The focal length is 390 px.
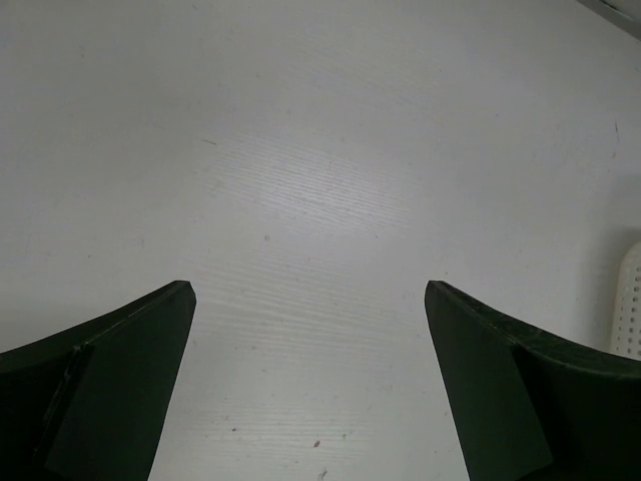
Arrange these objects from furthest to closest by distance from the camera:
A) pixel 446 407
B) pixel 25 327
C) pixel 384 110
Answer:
1. pixel 446 407
2. pixel 384 110
3. pixel 25 327

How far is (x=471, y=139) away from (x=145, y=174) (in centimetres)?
28.8

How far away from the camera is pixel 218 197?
288 mm

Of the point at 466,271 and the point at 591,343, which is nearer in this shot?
the point at 466,271

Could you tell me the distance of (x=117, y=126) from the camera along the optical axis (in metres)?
0.264

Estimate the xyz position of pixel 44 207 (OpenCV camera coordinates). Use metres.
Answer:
(-0.179, -0.025, 0.249)

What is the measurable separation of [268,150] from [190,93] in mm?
68

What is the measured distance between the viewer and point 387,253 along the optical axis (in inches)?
13.35

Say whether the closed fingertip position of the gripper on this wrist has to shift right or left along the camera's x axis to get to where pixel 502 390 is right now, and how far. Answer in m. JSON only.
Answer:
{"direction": "right", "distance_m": 0.047}

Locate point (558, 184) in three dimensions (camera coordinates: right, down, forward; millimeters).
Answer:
(251, -66, 415)

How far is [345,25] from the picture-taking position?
0.325 m

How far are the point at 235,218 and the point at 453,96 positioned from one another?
9.19 inches

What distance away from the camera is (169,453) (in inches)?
10.87

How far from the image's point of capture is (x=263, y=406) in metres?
0.301

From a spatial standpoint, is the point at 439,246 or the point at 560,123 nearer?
the point at 439,246

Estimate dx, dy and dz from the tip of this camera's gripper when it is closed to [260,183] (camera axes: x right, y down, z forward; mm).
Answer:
(-42, -64, 150)

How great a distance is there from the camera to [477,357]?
0.104 m

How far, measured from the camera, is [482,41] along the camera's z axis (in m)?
0.378

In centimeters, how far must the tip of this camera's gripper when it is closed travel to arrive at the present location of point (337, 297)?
17.6

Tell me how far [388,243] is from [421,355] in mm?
107

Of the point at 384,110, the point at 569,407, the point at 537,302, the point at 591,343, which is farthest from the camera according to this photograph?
the point at 591,343

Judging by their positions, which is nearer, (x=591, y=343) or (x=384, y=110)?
(x=384, y=110)

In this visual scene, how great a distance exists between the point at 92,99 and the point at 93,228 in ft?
0.283

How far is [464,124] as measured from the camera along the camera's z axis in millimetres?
370

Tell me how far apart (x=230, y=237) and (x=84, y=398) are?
213 mm

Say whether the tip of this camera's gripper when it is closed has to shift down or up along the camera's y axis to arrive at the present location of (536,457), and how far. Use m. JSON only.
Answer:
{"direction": "down", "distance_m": 0.025}

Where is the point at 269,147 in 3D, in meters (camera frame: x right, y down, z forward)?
(-0.041, -0.076, 0.302)
